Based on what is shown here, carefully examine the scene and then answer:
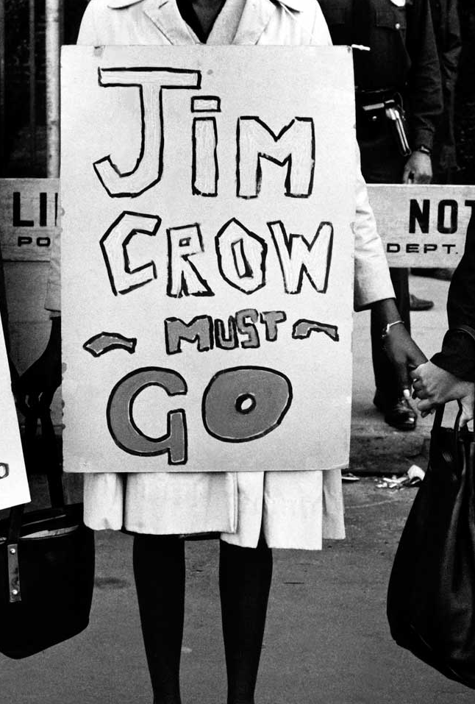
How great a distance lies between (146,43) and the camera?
290 cm

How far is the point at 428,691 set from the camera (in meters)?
3.65

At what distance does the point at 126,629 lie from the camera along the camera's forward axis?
4.04 meters

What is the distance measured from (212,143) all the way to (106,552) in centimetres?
213

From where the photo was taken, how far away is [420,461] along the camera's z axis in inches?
217

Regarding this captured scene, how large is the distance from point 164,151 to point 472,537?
41.5 inches

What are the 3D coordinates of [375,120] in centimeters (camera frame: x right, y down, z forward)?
(57, -95, 572)

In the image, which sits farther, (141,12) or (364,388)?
(364,388)

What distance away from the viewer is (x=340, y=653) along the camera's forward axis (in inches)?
153

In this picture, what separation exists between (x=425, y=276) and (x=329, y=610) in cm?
521

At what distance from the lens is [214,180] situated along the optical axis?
2.92 meters

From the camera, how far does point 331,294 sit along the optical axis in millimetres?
2965

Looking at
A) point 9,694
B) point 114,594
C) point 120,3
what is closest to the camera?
point 120,3

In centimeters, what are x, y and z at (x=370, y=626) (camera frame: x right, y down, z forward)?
(39, 80, 407)

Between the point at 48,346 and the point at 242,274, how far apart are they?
463 millimetres

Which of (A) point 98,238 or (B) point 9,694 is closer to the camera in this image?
(A) point 98,238

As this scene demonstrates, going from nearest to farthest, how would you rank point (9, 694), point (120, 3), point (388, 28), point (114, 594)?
point (120, 3)
point (9, 694)
point (114, 594)
point (388, 28)

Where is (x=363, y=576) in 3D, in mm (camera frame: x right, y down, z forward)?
(406, 721, 4487)

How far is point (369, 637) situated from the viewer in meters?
4.00

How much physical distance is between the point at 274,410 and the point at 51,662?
123 centimetres

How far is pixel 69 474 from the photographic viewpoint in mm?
4662

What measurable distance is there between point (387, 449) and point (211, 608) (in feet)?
4.87

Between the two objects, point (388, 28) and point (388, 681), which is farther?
point (388, 28)
